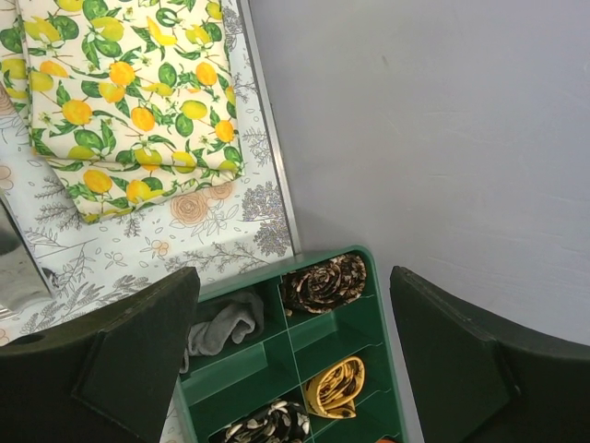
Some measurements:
What distance separates pixel [411, 233] from the camera?
35.4 centimeters
the depth at pixel [309, 58]?
40.3 centimeters
camera to pixel [359, 158] distance pls
38.4 centimeters
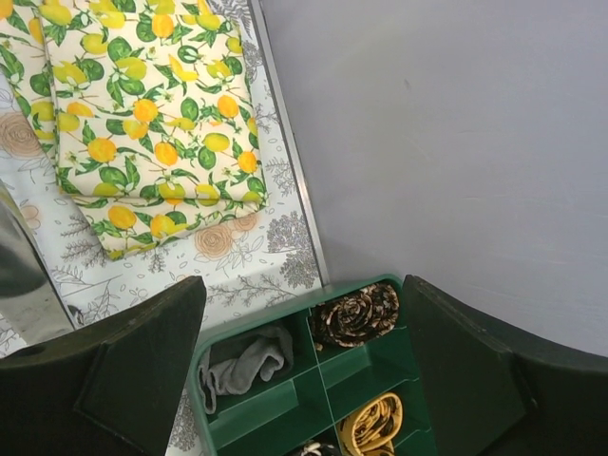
What distance separates pixel [161, 267] from the camera?
35.4 centimeters
the depth at pixel [198, 188]?
34.9 centimeters
camera to pixel [84, 389] distance pls
6.8 centimeters
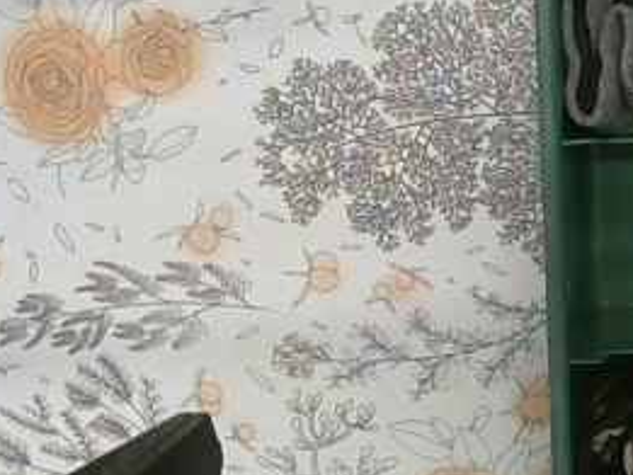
What distance separates pixel [35, 13] from the camera?
37.1 centimeters
the depth at pixel [301, 182]?
35.2 centimeters
camera to pixel [86, 374] distance pls
38.9 centimeters
